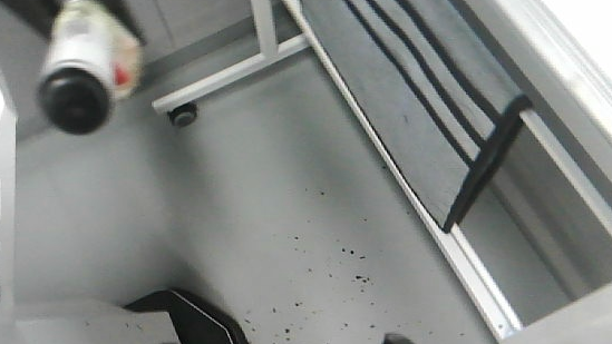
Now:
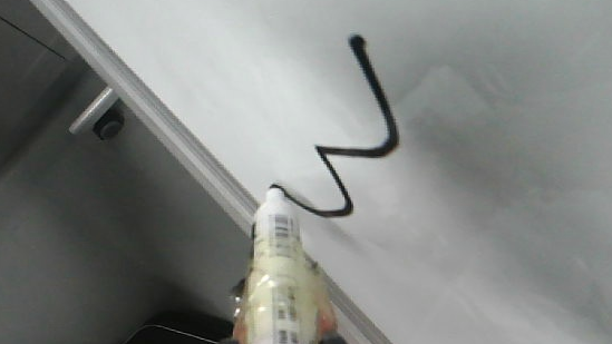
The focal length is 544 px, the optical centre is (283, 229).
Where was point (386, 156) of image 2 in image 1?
out of view
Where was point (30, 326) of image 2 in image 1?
[32, 264]
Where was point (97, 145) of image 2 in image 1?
[163, 126]
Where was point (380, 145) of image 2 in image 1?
out of view
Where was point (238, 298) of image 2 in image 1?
out of view
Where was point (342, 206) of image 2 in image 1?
out of view
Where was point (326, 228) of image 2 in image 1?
out of view
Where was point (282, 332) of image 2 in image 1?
out of view
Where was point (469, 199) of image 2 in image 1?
out of view
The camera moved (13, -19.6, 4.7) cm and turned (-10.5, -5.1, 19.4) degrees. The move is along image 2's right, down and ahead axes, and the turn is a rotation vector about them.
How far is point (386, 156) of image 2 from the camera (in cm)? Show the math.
Match in image 1: out of view, so can't triangulate
Estimated depth ~ 13.4 cm
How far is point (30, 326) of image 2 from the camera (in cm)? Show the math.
Match in image 1: (32, 264)
Lens distortion: small
With the camera's turn undone = (32, 264) rotated by (10.5, 5.1, -19.4) degrees = (98, 237)
Disparity in y = 237 - 326 = -89 px
Pixels from centre = 237 - 229 = 8 px
Depth = (focal length * move down - pixels from centre * move ahead) / disparity = (544 * (-19.6) - 8 * 4.7) / (-89) = (-10662.4 - 37.6) / (-89) = -10700 / (-89) = 120.2 cm
